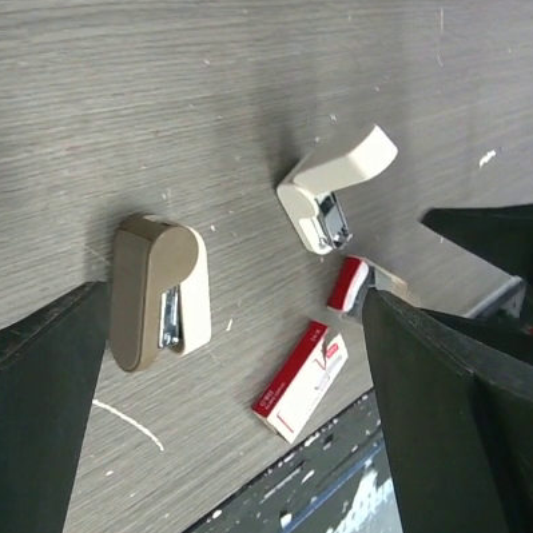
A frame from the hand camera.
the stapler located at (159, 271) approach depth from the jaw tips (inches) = 1.6
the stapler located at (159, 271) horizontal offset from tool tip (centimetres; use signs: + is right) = -3.1
